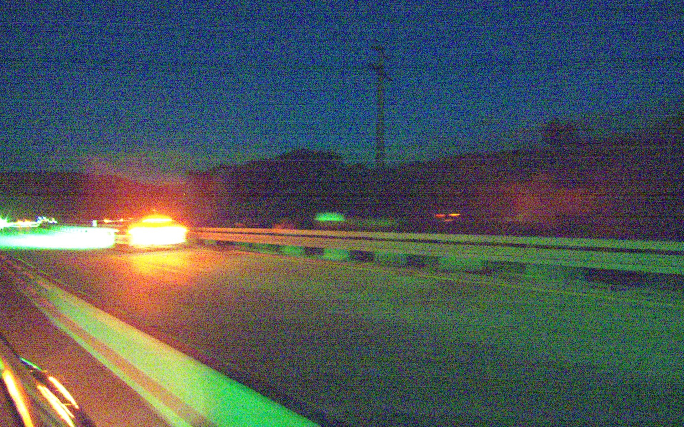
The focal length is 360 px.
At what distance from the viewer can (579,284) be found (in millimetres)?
6558

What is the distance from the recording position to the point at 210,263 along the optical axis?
421 inches

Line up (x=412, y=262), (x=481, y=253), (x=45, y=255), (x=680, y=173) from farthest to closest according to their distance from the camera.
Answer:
(x=680, y=173)
(x=45, y=255)
(x=412, y=262)
(x=481, y=253)

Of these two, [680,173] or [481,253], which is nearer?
[481,253]

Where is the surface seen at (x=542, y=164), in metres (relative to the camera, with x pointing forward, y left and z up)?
(72.45, -41.97, 9.43)

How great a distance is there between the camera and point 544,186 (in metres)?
66.6

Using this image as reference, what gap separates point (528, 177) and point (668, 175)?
67.7ft

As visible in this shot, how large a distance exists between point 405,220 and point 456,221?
36.7 ft

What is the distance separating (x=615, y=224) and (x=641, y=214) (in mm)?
3631

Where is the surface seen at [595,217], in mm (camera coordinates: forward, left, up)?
(53135, -38625, -738)

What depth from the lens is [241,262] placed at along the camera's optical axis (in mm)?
10722

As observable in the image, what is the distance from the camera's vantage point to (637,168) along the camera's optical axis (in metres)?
59.8

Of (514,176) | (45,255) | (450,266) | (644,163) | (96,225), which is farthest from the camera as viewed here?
(514,176)

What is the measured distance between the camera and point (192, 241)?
14.0 metres

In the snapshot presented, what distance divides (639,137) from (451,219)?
37324mm

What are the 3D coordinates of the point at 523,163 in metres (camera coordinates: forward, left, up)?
(75.59, -39.68, 10.12)

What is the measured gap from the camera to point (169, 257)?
12209 millimetres

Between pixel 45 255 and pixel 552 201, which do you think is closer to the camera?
pixel 45 255

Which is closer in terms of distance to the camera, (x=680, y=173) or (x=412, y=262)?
(x=412, y=262)

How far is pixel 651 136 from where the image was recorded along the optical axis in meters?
65.2

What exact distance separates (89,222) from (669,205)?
70068 millimetres

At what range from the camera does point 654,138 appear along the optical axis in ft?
210

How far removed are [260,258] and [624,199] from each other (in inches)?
2555
